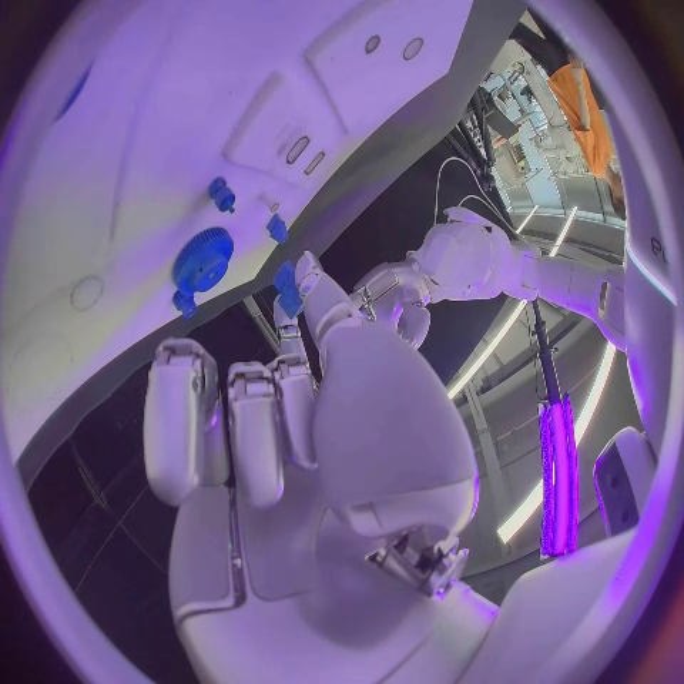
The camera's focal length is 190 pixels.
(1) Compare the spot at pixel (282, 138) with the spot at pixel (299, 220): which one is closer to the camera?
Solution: the spot at pixel (282, 138)
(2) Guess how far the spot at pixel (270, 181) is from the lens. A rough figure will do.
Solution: 15 centimeters
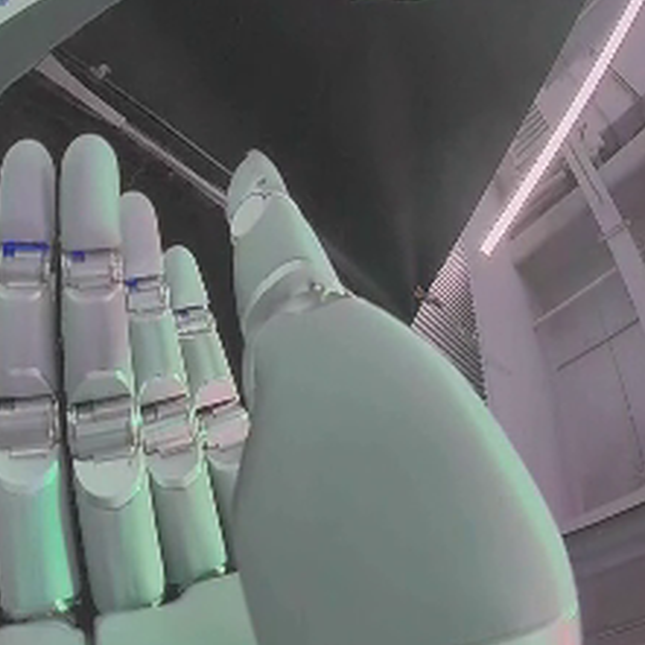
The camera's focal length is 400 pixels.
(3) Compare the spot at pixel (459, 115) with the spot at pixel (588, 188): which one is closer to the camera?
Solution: the spot at pixel (459, 115)
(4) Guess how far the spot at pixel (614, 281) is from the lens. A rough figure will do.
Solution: 239 centimeters
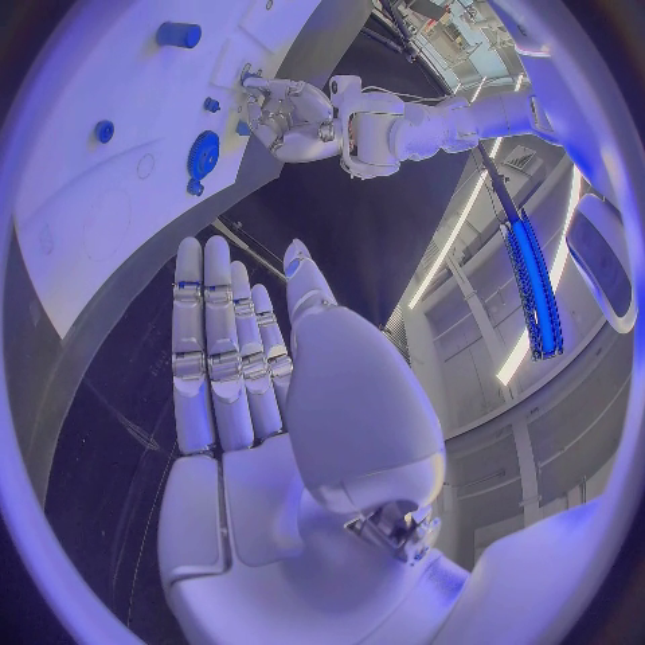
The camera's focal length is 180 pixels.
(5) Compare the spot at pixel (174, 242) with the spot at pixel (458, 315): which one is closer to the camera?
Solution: the spot at pixel (174, 242)
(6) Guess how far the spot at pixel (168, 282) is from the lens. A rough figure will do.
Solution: 71 centimeters
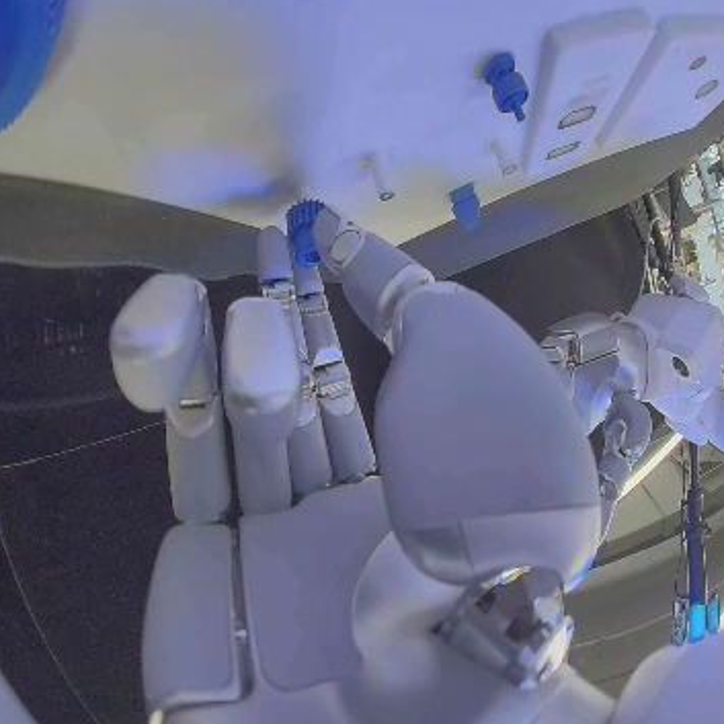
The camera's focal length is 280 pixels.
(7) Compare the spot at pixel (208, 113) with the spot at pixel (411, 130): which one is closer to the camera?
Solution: the spot at pixel (208, 113)
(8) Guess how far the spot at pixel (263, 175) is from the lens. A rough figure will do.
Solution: 11 centimeters
